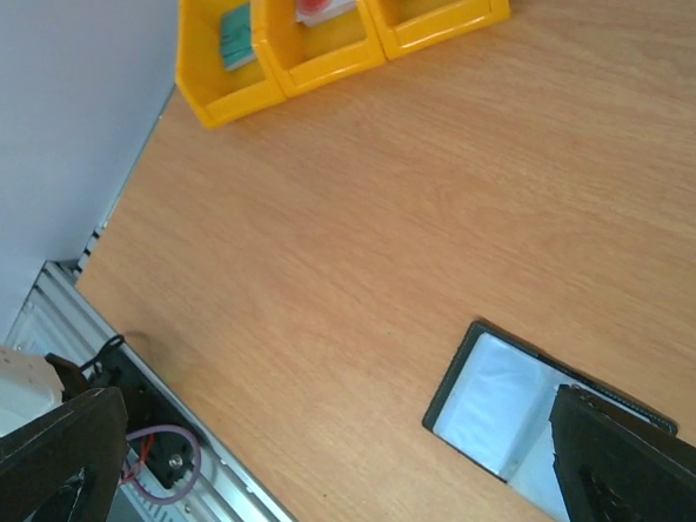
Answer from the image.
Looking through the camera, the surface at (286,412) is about 470 mm away.
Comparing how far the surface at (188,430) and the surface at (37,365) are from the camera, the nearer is the surface at (37,365).
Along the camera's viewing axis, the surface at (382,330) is 440 mm out.
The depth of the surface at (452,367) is 402 mm.
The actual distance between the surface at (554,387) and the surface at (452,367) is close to 81 mm.
